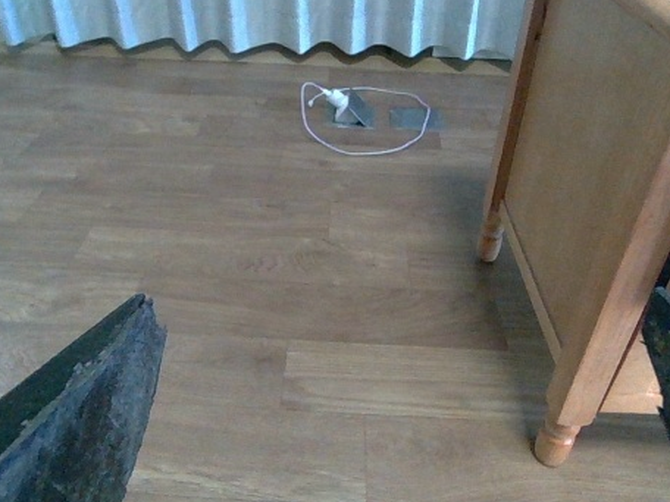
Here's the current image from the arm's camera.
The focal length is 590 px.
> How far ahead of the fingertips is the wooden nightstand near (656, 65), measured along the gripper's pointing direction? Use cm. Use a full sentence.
The remaining forward travel before the fingers are even with the wooden nightstand near (656, 65) is 34.2 cm.
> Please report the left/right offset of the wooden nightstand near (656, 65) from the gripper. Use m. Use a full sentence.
With respect to the gripper tips, the lateral displacement of the wooden nightstand near (656, 65) is 0.225 m to the right.
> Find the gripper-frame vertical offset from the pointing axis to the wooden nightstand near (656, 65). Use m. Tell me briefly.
Move 0.060 m down.
